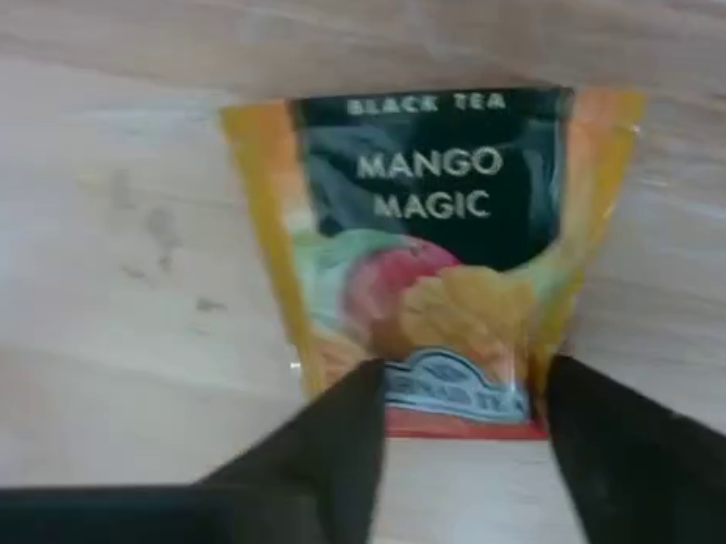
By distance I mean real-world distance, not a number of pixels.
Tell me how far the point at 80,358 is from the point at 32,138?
0.151 ft

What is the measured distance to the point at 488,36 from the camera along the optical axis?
0.065 m

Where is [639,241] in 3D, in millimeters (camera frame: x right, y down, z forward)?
(41, -5, 71)

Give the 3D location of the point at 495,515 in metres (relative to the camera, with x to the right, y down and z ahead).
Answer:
(0.028, 0.051, 0.104)

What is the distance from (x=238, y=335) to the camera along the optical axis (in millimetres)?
98

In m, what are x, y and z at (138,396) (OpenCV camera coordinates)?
(-0.047, 0.027, 0.112)

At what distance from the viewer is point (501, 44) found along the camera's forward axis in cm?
6.5

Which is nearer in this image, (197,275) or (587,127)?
(587,127)

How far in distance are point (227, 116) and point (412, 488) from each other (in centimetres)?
8.0

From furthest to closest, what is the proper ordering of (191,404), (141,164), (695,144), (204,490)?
(191,404) → (141,164) → (695,144) → (204,490)

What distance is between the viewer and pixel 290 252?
0.084 meters

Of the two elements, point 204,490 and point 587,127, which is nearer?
point 204,490

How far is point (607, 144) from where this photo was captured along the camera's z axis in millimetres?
65

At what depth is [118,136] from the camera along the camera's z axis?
0.279 ft

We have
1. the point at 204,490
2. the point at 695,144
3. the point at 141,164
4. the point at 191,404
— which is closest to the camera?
the point at 204,490

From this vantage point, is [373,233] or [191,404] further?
[191,404]

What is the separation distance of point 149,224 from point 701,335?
0.094m

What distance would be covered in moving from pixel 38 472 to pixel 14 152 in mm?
86

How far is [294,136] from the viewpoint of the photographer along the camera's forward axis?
76 mm

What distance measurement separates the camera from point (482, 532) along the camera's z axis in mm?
107

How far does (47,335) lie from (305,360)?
0.187 ft

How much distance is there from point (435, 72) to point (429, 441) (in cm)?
6.8

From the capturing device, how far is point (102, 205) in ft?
0.302
